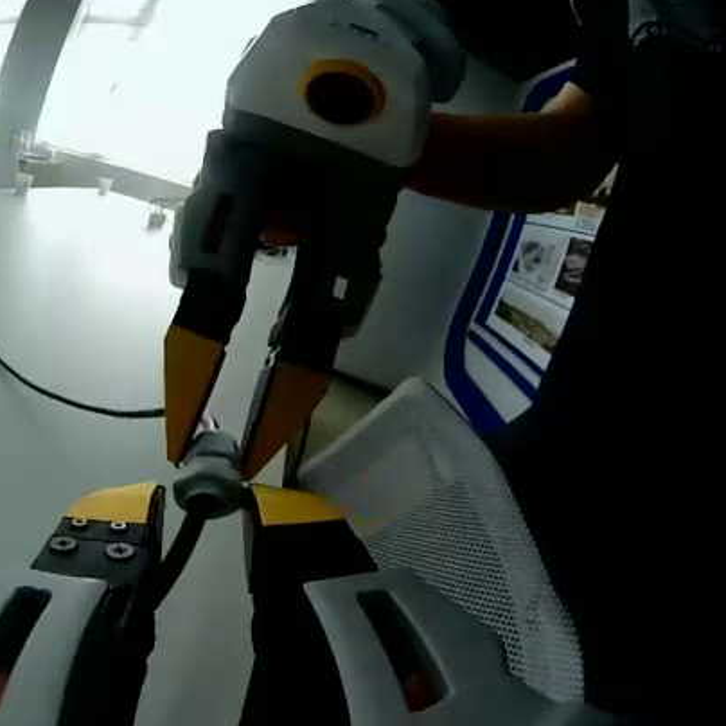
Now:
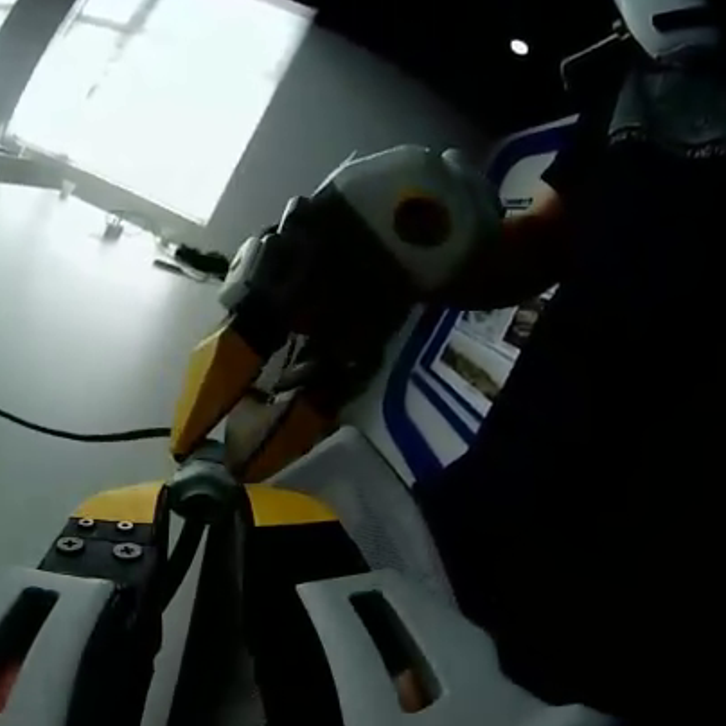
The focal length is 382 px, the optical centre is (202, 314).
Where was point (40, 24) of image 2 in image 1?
[49, 31]
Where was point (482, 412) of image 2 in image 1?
[542, 365]
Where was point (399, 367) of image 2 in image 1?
[455, 326]
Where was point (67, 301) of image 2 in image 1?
[117, 288]
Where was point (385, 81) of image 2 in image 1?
hidden
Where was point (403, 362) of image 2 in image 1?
[458, 320]
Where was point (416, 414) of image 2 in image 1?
[476, 372]
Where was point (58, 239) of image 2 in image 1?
[102, 233]
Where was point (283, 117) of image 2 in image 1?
hidden
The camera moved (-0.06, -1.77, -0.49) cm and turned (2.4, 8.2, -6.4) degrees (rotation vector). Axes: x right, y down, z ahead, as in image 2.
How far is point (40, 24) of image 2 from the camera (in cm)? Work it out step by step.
Match in image 1: (49, 31)
Lens distortion: too large to triangulate
Depth ≈ 239.9 cm
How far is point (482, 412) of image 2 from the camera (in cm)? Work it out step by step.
Match in image 1: (542, 365)
Lens distortion: too large to triangulate
Depth ≈ 138.9 cm
